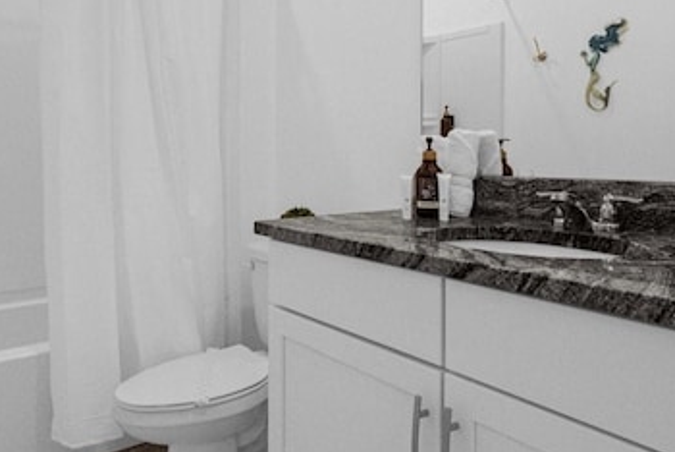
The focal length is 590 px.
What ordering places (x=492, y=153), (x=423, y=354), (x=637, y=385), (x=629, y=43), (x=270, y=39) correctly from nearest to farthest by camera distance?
1. (x=637, y=385)
2. (x=423, y=354)
3. (x=629, y=43)
4. (x=492, y=153)
5. (x=270, y=39)

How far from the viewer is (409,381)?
3.57 ft

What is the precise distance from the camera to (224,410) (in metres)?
1.66

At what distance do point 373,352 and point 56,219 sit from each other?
1189 millimetres

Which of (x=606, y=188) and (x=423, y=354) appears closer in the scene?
(x=423, y=354)

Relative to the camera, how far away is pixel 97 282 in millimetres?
1892

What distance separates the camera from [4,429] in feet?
6.33

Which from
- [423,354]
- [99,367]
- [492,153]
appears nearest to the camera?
[423,354]

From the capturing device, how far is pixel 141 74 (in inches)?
76.2

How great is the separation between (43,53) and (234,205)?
905mm

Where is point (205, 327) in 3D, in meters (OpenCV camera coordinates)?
(-0.48, 0.36, 2.20)

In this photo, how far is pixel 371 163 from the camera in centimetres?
196

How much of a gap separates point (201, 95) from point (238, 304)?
0.84 m

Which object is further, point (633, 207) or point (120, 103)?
point (120, 103)

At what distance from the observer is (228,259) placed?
2390 mm

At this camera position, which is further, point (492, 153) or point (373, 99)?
point (373, 99)

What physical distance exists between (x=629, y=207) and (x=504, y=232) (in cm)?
27

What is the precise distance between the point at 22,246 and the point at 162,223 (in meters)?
0.99

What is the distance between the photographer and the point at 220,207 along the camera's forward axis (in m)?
2.19

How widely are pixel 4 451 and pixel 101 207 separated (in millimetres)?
817

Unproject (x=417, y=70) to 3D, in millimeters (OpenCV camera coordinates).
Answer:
(243, -475, 1751)

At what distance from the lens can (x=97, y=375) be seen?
190 cm

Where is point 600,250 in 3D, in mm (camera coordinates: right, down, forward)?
(529, 43, 1207)
